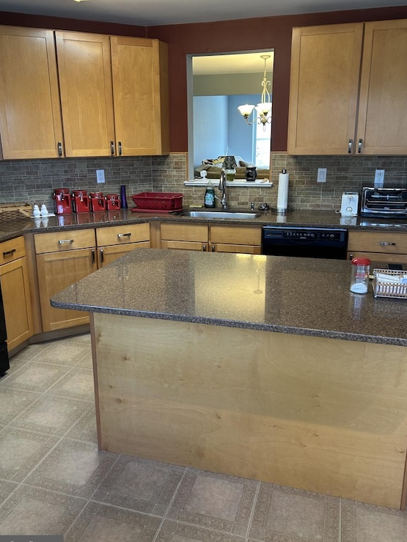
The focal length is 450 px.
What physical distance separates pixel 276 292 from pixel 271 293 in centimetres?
2

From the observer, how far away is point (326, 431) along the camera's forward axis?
75.3 inches

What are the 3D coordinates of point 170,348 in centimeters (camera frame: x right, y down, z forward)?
(-15, 34, 200)

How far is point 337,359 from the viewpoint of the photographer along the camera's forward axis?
1813 millimetres

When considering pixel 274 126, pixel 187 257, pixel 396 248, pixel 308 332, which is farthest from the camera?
pixel 274 126

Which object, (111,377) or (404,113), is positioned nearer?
(111,377)

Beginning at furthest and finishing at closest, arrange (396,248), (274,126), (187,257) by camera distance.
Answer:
(274,126) > (396,248) > (187,257)

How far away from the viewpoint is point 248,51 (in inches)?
148

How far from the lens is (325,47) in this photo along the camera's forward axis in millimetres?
3276

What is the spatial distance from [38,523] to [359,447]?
1350 mm

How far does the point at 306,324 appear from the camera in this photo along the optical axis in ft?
5.27

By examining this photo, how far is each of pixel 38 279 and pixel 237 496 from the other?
216 centimetres

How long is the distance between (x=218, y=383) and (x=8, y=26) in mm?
2933

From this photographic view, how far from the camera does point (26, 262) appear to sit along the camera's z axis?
328cm

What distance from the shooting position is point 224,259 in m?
2.43

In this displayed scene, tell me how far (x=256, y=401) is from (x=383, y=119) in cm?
243

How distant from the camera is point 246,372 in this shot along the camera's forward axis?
1.94m

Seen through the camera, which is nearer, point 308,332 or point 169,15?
point 308,332

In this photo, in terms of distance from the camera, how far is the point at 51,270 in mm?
3400

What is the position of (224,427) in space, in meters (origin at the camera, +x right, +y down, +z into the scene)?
(0.09, 0.70, 2.05)

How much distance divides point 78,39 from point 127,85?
50cm

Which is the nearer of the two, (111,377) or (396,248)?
(111,377)

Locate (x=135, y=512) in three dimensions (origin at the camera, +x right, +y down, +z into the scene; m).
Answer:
(-0.29, 1.01, 1.92)
